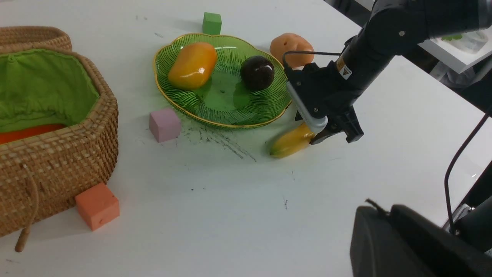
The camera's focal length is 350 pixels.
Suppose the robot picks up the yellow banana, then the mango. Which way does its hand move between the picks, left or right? left
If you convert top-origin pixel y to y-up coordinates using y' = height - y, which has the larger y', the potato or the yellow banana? the potato
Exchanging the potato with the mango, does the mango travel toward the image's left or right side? right
